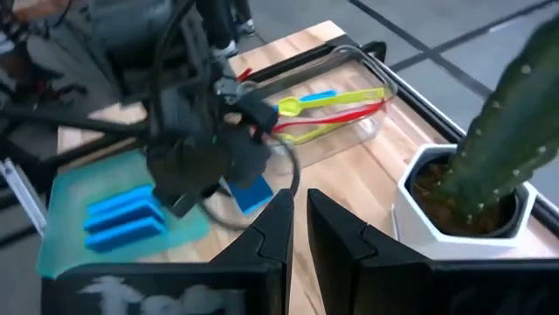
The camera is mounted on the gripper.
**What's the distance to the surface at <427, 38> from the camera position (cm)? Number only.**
200.3

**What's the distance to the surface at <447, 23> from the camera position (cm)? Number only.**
207.1

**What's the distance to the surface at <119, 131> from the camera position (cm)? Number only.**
54.5

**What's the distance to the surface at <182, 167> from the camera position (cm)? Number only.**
23.8

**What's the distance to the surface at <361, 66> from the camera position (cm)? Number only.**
66.6

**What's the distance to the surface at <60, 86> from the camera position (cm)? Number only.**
187.2

